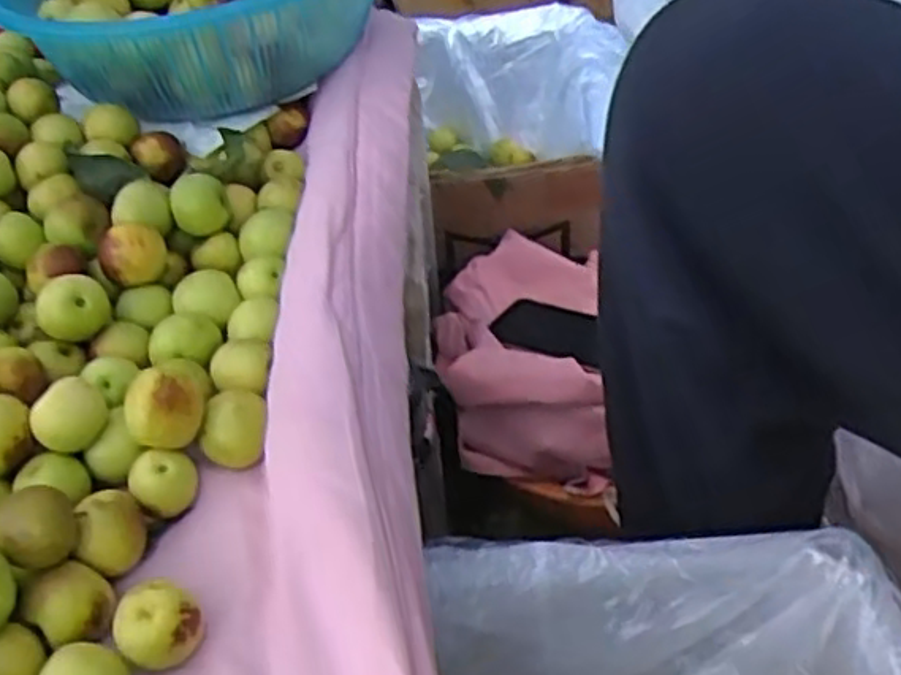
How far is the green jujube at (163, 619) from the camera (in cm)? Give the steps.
Edge pixels: (111, 628), (205, 628)
Real size ~ 3.5 cm
Size in pixels = 205 - 111 = 94 px
Focal length ~ 920 px
Distance = focal length * real size / size in pixels = 920 * 3.5 / 94 = 34.3 cm
